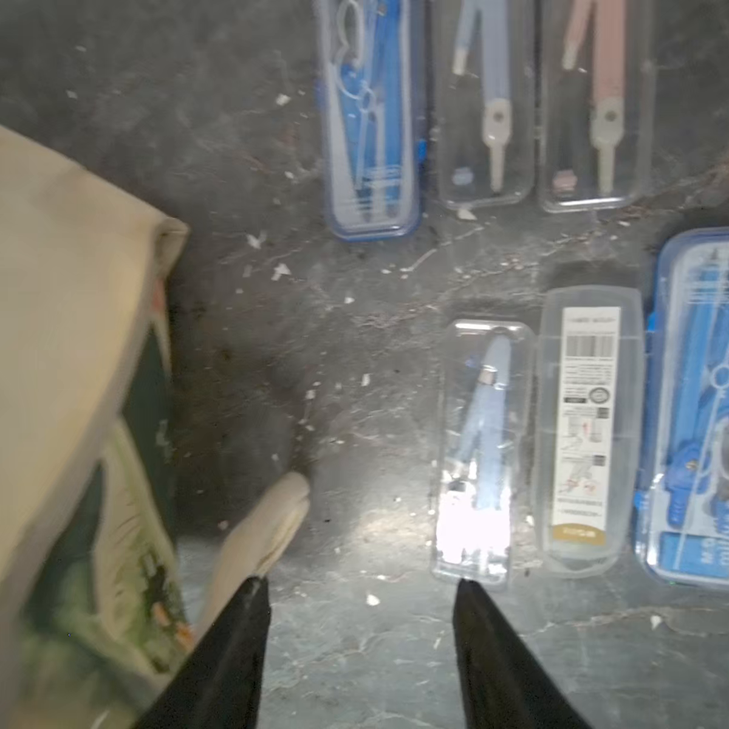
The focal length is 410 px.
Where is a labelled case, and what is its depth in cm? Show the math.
Location: (590, 429)
Edge pixels: (583, 574), (594, 285)
Size in pixels = √((594 − 583)² + (574 − 285)²) = 289 px
Physical size ≈ 14.5 cm
Distance = focal length × physical size ÷ size in pixels = 410 × 14.5 ÷ 289 = 20.6 cm
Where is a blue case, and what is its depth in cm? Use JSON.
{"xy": [719, 404], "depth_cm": 18.8}
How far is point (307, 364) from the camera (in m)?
0.25
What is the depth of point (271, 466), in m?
0.27
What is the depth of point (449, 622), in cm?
24.9
